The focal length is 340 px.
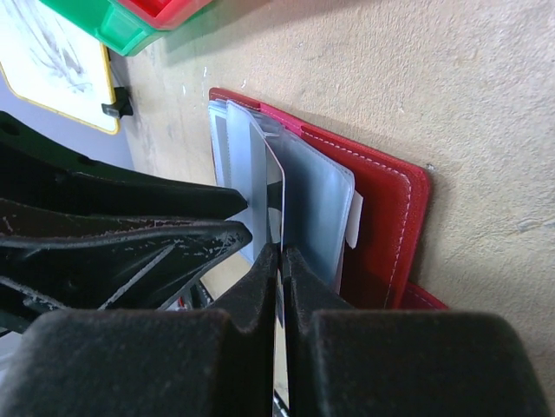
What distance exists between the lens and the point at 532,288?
0.08 metres

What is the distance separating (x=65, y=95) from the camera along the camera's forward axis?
486 mm

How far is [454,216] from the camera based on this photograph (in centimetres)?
9.4

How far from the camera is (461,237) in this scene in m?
0.09

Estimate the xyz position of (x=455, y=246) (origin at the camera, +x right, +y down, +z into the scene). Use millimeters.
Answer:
(49, 9, 96)

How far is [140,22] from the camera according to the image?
0.18 meters

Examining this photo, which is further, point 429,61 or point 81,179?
point 81,179

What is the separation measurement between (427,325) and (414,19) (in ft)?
0.28

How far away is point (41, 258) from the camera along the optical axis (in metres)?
0.14

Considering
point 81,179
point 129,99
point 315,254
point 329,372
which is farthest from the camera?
point 129,99

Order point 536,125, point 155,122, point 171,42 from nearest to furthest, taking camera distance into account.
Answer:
point 536,125, point 171,42, point 155,122

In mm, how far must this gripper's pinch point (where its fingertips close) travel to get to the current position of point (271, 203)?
22

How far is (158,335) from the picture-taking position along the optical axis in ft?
0.11

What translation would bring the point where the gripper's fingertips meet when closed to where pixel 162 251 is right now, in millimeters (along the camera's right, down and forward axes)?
(-53, 1, 3)

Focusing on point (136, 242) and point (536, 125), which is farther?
point (136, 242)

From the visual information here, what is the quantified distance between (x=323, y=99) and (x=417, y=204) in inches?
2.17

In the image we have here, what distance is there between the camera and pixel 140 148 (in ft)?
1.75

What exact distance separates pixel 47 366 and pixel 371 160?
9.9 centimetres

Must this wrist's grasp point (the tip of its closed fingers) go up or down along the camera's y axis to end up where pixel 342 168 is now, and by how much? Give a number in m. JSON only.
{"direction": "up", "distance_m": 0.030}

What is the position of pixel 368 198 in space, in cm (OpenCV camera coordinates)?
(2.9, -0.5, 11.6)

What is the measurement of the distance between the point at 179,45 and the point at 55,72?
33.3cm

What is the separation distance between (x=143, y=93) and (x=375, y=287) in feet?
1.24

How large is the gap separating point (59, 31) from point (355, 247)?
1.598 feet

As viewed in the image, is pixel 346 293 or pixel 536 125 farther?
pixel 346 293

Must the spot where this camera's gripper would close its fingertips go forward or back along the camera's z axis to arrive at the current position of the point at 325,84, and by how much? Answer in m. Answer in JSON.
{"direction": "back", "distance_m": 0.025}

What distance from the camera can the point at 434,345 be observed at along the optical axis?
0.106ft

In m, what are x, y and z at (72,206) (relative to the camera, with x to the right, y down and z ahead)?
(-0.102, -0.003, 0.163)
